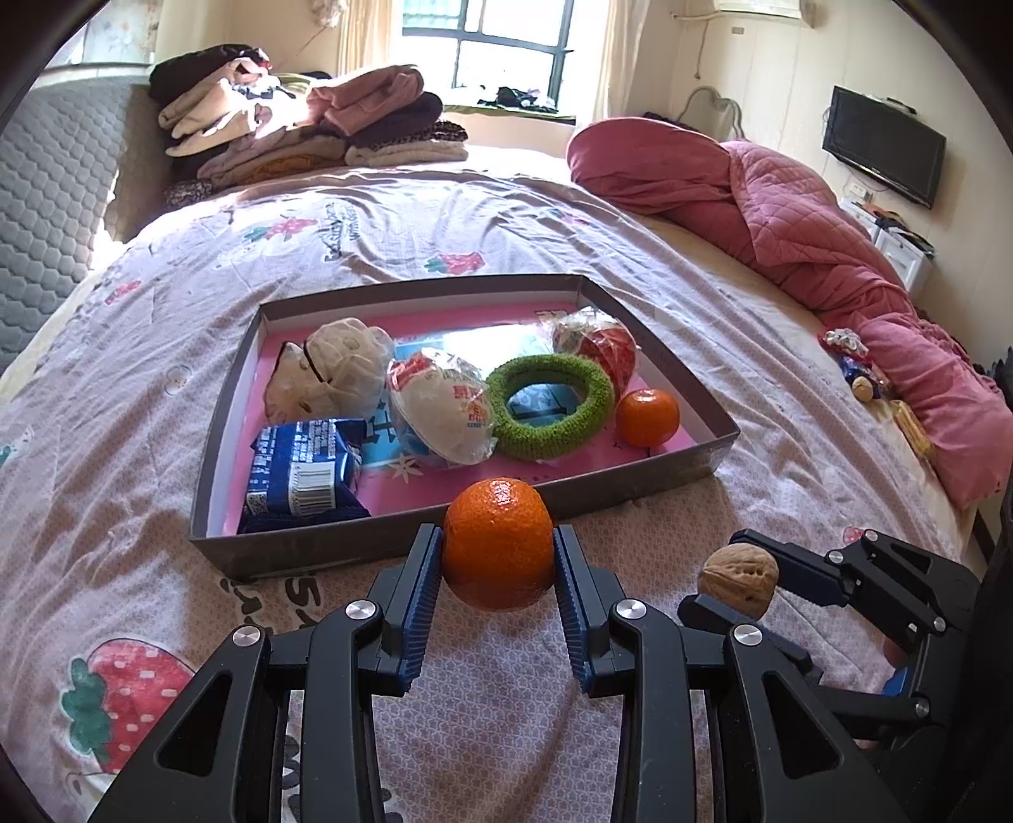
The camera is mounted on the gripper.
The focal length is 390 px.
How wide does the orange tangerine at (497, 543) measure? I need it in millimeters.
31 millimeters, roughly.
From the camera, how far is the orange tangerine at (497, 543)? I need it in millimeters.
That's 101 millimeters.
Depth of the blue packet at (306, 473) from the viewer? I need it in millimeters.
The camera is 164 millimeters from the blue packet at (306, 473).
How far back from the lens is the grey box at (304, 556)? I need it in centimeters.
Roughly 15.2 centimeters.
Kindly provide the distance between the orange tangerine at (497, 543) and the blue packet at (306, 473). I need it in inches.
Approximately 4.3 inches.
